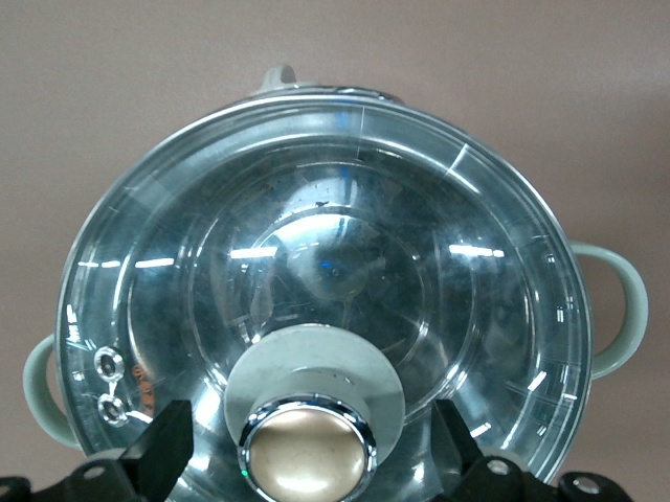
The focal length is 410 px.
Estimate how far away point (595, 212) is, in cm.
30.0
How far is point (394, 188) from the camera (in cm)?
18.1
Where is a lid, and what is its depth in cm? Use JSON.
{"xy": [331, 206], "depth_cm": 18.9}
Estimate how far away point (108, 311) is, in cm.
18.6
